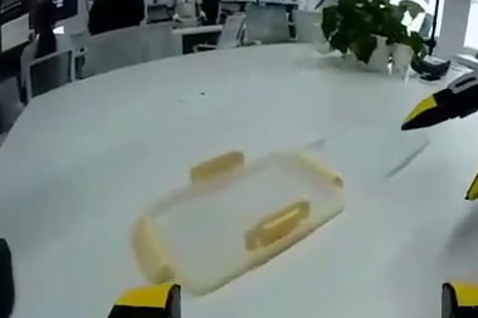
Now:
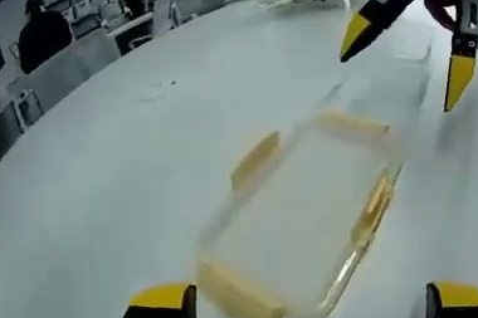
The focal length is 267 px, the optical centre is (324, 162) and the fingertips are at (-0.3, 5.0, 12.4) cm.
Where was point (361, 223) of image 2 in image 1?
[255, 234]
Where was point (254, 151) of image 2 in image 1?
[216, 159]
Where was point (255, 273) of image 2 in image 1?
[172, 241]
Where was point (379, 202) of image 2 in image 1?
[283, 227]
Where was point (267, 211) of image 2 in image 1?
[207, 206]
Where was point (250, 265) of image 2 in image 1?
[172, 235]
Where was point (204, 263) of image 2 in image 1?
[142, 219]
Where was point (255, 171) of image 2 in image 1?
[216, 176]
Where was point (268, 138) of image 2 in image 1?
[231, 154]
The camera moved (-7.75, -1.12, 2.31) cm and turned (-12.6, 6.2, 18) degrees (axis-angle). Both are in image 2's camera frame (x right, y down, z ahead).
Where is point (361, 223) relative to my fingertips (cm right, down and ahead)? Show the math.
Same point in image 1: (255, 234)
Lens distortion: small
Without the rotation = (255, 234) rotated by (12.6, -6.2, -18) degrees = (244, 197)
Disparity in x = 244 - 361 = -117 px
Pixels from centre = 244 - 324 = -80 px
Depth = (focal length · move right - pixels from centre · move ahead) / disparity = (267 · (-7.75) - (-80) · 2.31) / (-117) = (-2069.25 - (-184.8)) / (-117) = -1884.45 / (-117) = 16.1 cm
Right of the camera = (x - centre x) · depth / focal length = (361 - 324) · 16.1 / 267 = 2.2 cm
Down from the camera = (y - centre y) · depth / focal length = (223 - 162) · 16.1 / 267 = 3.7 cm
From the fingertips = (right, down, depth) - fingertips = (2.2, 3.7, 16.1) - (-0.3, 5.0, 12.4) = (2.5, -1.3, 3.7) cm
Between the fingers? no
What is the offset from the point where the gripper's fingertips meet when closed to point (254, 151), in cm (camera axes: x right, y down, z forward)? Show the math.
Same point in image 1: (216, 159)
Lens distortion: too large to triangulate
Depth ≈ 21.4 cm
Right of the camera = (x - centre x) · depth / focal length = (254 - 324) · 21.4 / 267 = -5.6 cm
Down from the camera = (y - centre y) · depth / focal length = (151 - 162) · 21.4 / 267 = -0.9 cm
From the fingertips = (right, down, depth) - fingertips = (-5.6, -0.9, 21.4) - (-0.3, 5.0, 12.4) = (-5.3, -5.9, 9.0) cm
Between the fingers? no
